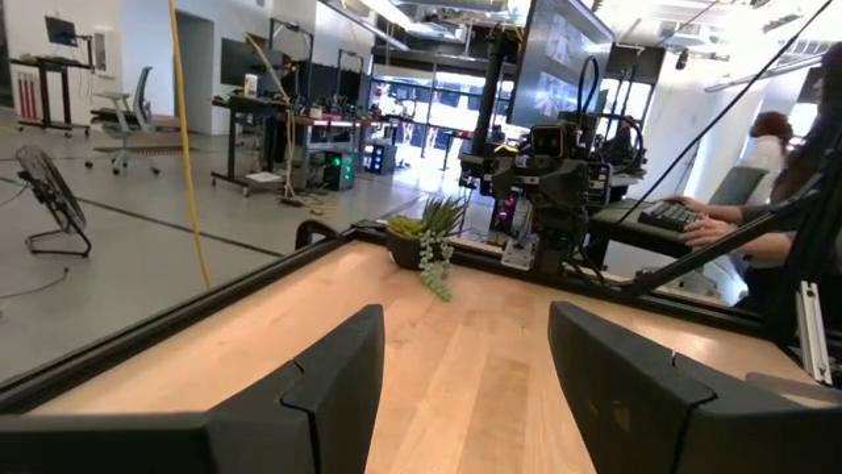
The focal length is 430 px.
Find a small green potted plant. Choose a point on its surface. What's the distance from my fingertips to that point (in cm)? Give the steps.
Where the fingertips would meet: at (463, 316), depth ≈ 11.0 cm
Small green potted plant: at (419, 248), depth ≈ 68.1 cm
Forward = object depth − fingertip depth = 68.1 − 11.0 = 57.1 cm
Right of the fingertips ≈ -1.8 cm
Down from the fingertips ≈ -0.9 cm
Distance = √(forward² + right² + down²) = √(57.1² + (-1.8)² + (-0.9)²) = 57.1 cm
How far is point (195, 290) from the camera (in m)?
2.21
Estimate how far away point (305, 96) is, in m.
4.70
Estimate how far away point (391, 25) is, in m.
5.47
